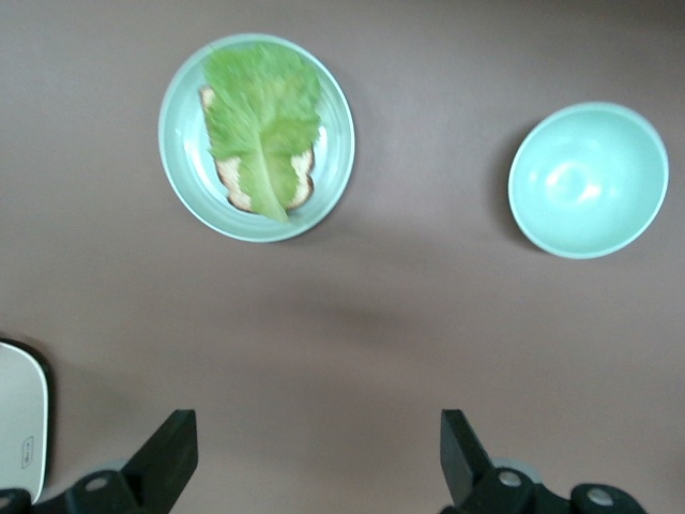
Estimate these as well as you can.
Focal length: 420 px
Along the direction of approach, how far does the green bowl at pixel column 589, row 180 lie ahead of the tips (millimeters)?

I'd say 252 millimeters.

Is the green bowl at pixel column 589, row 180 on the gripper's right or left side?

Hmm, right.

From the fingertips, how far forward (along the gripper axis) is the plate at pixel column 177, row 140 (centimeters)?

28.0 centimeters forward.

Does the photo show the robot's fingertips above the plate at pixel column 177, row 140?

No.

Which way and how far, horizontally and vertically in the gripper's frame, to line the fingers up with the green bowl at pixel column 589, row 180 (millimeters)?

Go 249 millimeters right and 120 millimeters up.

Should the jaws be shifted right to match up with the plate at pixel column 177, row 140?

no

